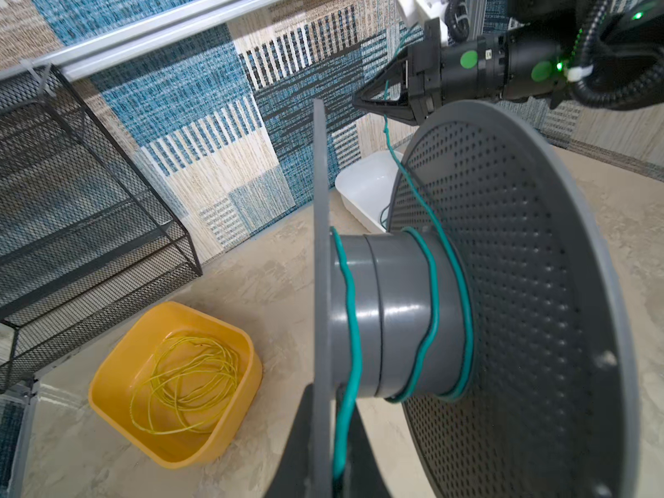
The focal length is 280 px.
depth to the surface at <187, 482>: 36.9 centimetres
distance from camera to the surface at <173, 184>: 52.9 centimetres
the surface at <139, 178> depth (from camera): 46.6 centimetres
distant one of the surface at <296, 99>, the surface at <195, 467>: the surface at <296, 99>
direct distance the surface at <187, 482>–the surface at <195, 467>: 1.5 centimetres
